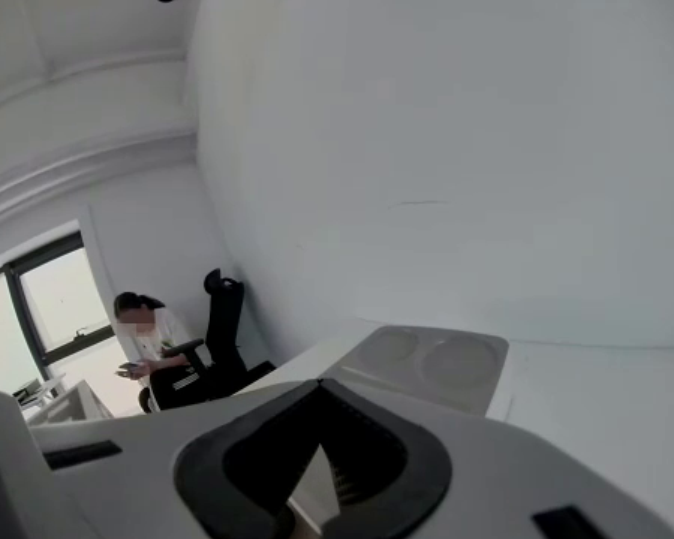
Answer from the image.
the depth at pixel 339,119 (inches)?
16.7 in.
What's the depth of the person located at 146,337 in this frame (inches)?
39.8 in.
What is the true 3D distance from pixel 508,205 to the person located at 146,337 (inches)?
62.5 in.
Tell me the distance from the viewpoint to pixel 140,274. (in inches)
51.4 in.
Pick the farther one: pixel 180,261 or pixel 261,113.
Pixel 180,261.
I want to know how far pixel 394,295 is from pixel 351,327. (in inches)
6.7 in.
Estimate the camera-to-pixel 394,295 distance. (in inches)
19.5 in.
